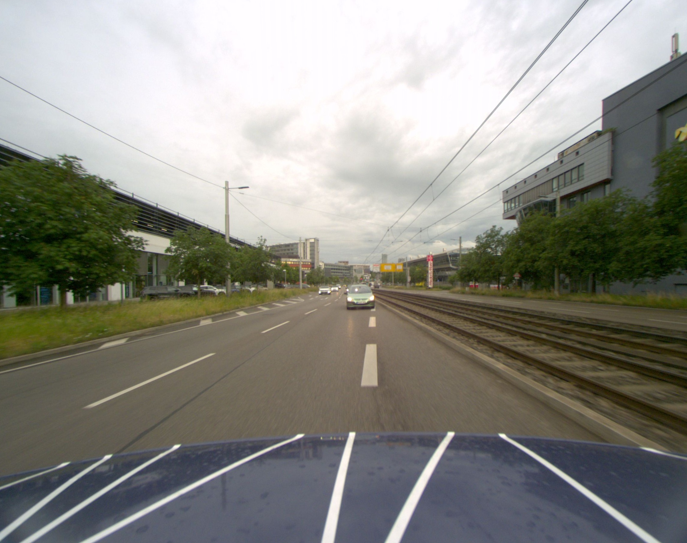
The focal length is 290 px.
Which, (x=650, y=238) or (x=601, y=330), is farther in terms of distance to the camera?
(x=650, y=238)

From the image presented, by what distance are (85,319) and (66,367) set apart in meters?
5.43

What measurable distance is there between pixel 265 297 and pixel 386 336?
20.4 meters

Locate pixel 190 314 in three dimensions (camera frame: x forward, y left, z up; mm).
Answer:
(15199, 7846, -2250)

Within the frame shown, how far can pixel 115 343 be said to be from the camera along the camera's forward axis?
9.53 meters

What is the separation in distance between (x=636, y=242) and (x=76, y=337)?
31.1m

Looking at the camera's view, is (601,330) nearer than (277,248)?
Yes

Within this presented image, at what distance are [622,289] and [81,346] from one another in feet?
165

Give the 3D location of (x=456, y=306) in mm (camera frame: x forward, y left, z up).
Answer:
(17691, -7004, -2207)

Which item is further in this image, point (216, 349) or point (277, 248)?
point (277, 248)

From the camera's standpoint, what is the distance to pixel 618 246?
941 inches

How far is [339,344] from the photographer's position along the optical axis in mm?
8002

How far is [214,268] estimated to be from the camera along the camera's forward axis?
22163 mm

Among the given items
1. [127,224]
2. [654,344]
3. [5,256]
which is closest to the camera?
[654,344]

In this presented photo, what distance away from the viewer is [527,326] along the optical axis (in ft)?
34.4

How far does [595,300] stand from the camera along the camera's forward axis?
869 inches

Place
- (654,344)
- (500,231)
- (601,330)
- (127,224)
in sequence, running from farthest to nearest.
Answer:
(500,231), (127,224), (601,330), (654,344)

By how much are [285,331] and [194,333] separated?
3.50 meters

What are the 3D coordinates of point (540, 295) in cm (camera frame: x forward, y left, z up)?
(2866, -1987, -248)

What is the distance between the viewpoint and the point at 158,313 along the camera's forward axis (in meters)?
13.6

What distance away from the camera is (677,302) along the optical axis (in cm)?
1659

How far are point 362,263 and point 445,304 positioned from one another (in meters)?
42.0

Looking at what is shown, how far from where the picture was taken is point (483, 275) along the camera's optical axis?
1672 inches
